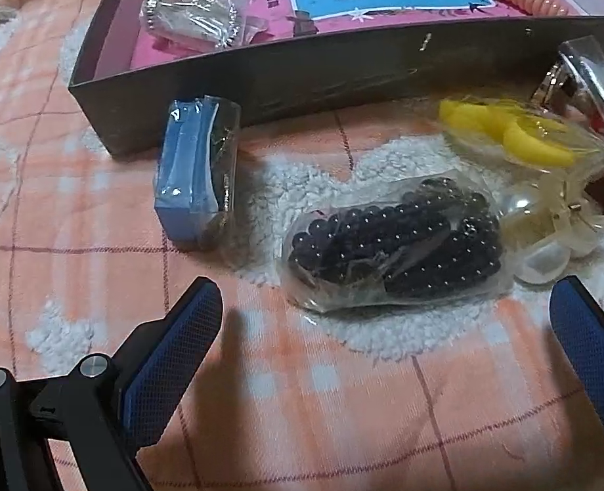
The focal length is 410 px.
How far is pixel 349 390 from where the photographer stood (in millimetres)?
118

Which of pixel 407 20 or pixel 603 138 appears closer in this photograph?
pixel 603 138

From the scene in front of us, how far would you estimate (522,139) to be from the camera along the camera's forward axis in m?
0.12

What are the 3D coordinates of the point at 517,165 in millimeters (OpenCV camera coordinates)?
(77, -27, 128)

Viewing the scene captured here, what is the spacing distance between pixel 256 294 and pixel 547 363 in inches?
3.91

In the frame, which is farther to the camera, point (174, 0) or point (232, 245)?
point (174, 0)

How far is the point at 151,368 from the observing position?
8.2cm

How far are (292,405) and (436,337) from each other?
50 millimetres

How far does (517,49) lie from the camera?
14.1 centimetres

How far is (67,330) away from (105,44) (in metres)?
0.12

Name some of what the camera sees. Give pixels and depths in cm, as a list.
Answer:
- blue-card packet (195, 163): 12.1 cm
- shallow dark box (318, 81): 14.5 cm

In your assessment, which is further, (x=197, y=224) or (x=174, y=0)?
(x=174, y=0)

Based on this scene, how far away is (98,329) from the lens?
13.1 centimetres

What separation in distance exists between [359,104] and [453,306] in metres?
0.09

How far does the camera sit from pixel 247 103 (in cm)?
14.9

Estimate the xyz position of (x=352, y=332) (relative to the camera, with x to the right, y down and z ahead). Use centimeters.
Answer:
(1.5, 2.8, 12.6)

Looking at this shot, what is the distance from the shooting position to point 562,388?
0.11 meters

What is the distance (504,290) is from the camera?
0.414 ft
